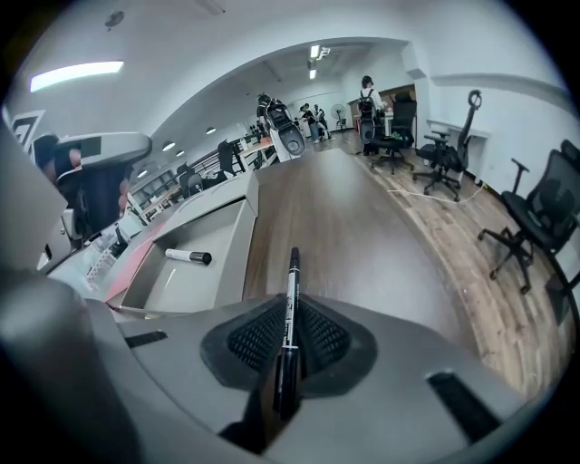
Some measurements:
What is the depth value of the white marker @ <188, 257> (m)?
=> 0.184
What's the distance from my viewpoint to the spot at pixel <289, 239> (m)?
=> 0.179
Tell me the distance between the camera and the spot at pixel <256, 194>. [m]
=> 0.304
Need depth of the spot at pixel <414, 193> from the camera. [m]
=> 1.194
Please tell me the depth of the spot at pixel <263, 275> as seen from the camera. [m]
=> 0.149
Tell me how far into the scene the spot at pixel <244, 267> sits, measured from the camera. [m]
=> 0.158
How far away from the viewer does the spot at pixel <237, 269> sit (m)?
=> 0.143
Judging from the image, how far is the spot at pixel <256, 194> from the white marker @ <188, 257> (m)?
=> 0.193
